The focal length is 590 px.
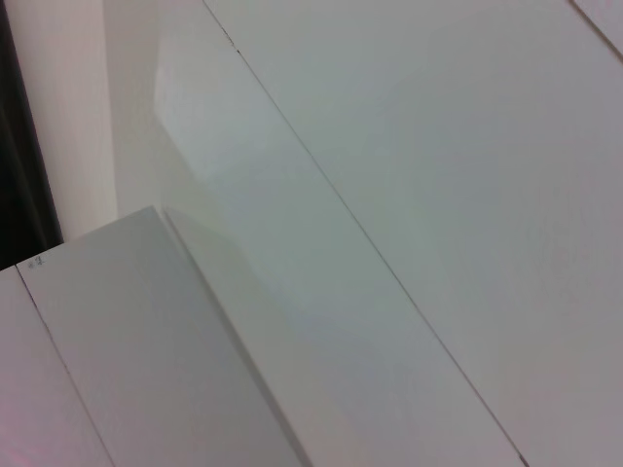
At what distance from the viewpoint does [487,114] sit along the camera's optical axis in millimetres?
502

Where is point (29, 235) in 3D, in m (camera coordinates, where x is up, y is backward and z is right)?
(0.000, -4.136, -2.004)

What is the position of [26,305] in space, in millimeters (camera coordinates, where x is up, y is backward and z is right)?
(-171, -1474, -721)

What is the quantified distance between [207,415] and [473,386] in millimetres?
900

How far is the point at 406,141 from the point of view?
0.596m

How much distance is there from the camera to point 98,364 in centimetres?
143.6

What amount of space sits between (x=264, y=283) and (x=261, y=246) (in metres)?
0.097

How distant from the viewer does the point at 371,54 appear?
1.923 feet

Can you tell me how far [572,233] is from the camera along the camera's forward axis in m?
0.481

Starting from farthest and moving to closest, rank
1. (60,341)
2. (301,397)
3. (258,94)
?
(60,341)
(301,397)
(258,94)

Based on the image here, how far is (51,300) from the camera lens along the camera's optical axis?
4.869 feet

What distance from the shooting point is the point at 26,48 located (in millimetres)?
2240

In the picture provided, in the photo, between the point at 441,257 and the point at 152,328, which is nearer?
the point at 441,257

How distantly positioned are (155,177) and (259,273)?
55.9 centimetres

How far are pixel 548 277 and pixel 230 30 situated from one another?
1.705ft

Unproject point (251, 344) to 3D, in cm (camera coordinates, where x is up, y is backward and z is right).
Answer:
(-25.9, -139.9, -15.8)

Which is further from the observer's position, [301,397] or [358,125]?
[301,397]

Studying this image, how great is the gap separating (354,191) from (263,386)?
86.7cm

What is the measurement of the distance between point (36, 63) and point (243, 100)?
1.720 metres

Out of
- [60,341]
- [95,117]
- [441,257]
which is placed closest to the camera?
[441,257]

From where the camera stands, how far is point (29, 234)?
4.127m

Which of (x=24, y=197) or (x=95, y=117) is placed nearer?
(x=95, y=117)

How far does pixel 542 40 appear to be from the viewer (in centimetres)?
43.4
